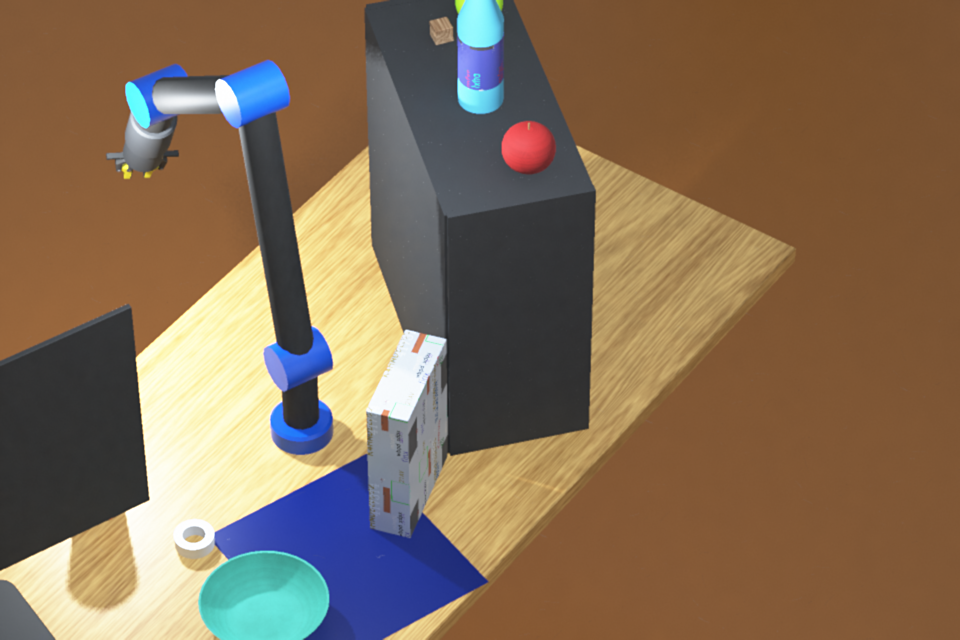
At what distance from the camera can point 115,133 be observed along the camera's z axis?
637.9 cm

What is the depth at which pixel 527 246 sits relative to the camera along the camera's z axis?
4.726 m

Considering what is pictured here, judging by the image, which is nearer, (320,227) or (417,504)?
(417,504)

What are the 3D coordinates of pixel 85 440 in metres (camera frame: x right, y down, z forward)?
(-0.500, 0.153, 4.594)

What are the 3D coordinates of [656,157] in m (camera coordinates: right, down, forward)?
(0.308, -0.284, 6.333)

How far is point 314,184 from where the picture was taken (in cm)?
628.4

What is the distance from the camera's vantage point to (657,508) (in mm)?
5746

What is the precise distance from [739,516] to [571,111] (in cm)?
99.7

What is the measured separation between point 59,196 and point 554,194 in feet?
5.846

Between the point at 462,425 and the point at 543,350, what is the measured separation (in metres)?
0.161

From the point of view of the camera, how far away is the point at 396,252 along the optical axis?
5.065 m

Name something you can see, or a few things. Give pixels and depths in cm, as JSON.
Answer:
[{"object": "block", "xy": [441, 30], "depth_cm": 487.9}]

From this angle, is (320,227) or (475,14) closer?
(475,14)

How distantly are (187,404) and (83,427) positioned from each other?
1.544 feet

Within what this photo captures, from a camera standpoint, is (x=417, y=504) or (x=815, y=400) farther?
(x=815, y=400)

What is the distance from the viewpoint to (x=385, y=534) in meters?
4.864

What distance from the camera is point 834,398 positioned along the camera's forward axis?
5918mm

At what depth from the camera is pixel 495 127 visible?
477.6cm
